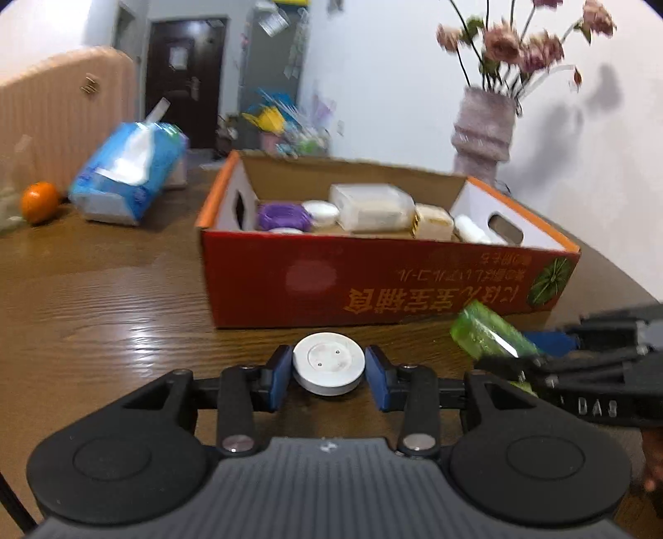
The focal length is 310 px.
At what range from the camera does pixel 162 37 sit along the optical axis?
115.55 inches

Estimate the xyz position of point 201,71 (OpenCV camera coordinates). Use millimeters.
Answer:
(-1866, -2979, 3475)

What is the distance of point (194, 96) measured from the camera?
3.66 m

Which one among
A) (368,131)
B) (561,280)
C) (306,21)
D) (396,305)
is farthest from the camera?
(306,21)

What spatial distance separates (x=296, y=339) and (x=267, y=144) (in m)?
2.68

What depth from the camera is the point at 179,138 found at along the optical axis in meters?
0.34

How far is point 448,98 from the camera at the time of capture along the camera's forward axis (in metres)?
0.92

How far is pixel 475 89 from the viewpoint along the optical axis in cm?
49.9

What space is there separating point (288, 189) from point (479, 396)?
0.34 metres

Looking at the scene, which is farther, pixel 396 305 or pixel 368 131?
pixel 368 131

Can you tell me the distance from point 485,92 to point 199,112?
4515mm

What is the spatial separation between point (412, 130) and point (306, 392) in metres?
1.26

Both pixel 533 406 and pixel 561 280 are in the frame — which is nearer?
pixel 533 406

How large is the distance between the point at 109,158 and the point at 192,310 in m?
0.25

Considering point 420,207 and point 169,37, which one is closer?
point 420,207

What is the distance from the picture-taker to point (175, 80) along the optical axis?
340.7cm

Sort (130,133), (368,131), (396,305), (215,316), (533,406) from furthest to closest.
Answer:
(368,131) → (130,133) → (396,305) → (215,316) → (533,406)

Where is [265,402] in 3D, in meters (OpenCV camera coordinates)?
(-0.021, 0.041, 0.095)

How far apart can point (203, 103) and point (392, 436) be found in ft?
15.97

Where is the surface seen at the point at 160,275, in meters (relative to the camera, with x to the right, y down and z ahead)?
(-0.143, -0.001, 0.234)

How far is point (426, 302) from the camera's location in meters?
0.21

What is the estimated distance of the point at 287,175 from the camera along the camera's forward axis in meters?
0.36

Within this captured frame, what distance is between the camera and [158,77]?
3278mm
